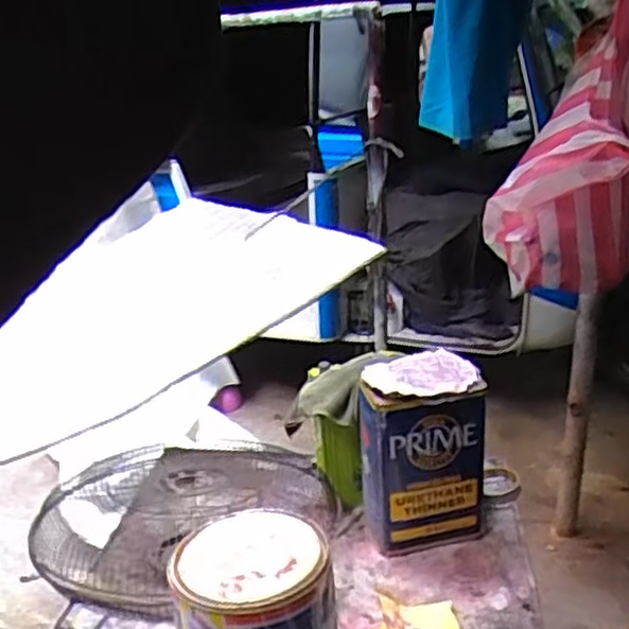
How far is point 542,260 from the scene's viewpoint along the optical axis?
1.722 metres

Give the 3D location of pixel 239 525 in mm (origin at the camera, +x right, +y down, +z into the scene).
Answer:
(-81, 228, 807)

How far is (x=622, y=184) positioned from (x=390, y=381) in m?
0.884

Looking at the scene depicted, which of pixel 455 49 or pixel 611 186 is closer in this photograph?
pixel 455 49

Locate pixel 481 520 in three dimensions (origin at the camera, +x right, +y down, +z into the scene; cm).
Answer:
(25.4, 31.3, 112.8)

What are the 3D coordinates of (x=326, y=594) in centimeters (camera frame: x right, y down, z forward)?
(1.1, 26.7, 71.3)

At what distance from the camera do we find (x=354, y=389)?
3.603ft

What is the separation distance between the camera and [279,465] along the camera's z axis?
1.298 meters

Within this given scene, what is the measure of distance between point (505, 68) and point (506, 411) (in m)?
1.794

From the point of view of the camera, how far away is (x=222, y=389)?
2.939 metres

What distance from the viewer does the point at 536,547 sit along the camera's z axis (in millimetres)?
2216

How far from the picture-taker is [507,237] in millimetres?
1750

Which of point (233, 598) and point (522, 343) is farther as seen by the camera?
point (522, 343)

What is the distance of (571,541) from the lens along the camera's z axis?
2.211 meters

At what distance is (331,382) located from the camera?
1130 mm

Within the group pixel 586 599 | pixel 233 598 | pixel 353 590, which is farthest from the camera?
pixel 586 599

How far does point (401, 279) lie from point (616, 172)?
4.603 ft

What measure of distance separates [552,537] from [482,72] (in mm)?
1637

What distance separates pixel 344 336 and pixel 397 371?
1.880 metres

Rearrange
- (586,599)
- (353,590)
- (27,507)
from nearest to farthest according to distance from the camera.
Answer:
(353,590) → (586,599) → (27,507)

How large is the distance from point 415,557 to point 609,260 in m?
0.996

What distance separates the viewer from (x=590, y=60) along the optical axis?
1.634m
